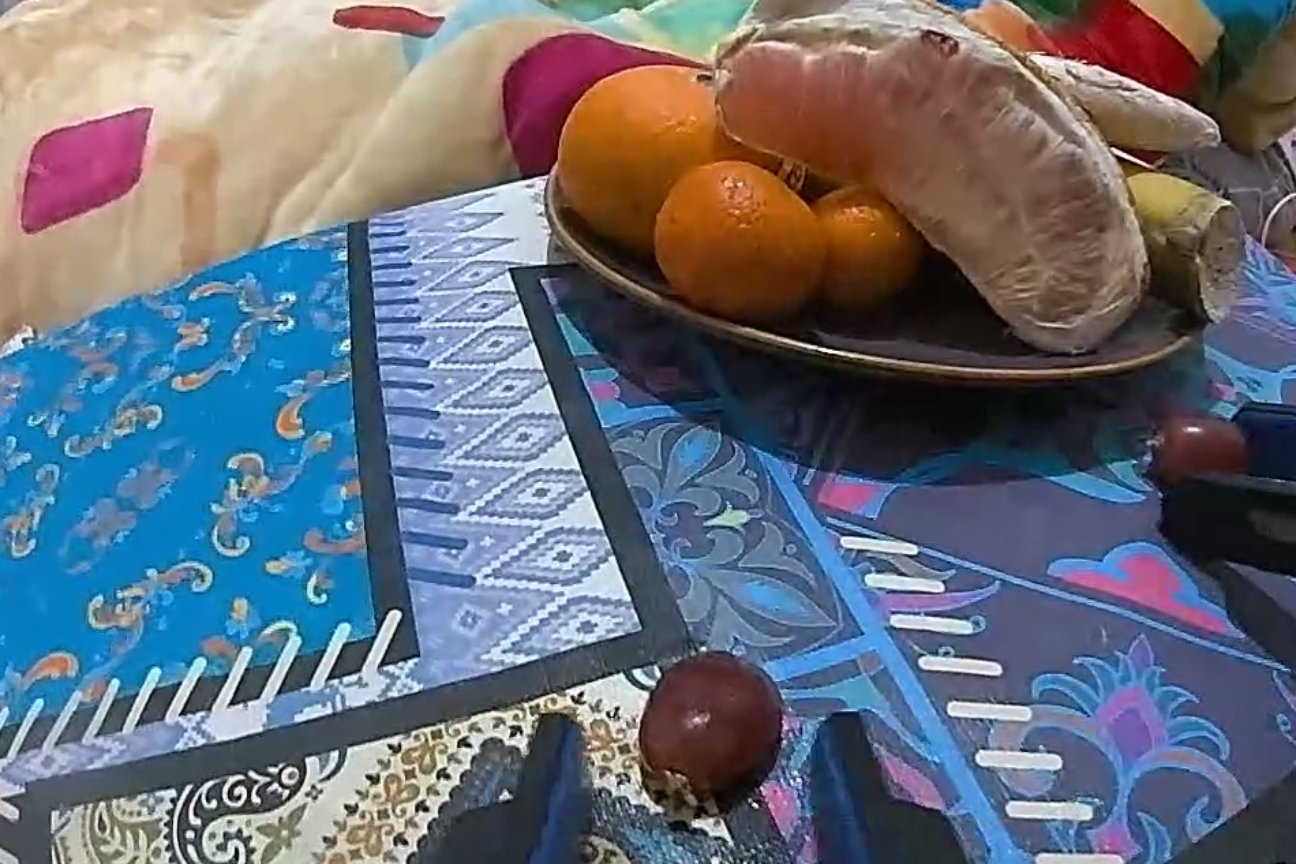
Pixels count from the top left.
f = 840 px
The depth of the colourful blanket @ x=224, y=55 is 0.426 metres.
The small dark red fruit @ x=712, y=724 is roughly 0.022 metres across.
The round table @ x=154, y=520 and the small dark red fruit @ x=712, y=724 differ in depth, and the closer of them is the small dark red fruit.
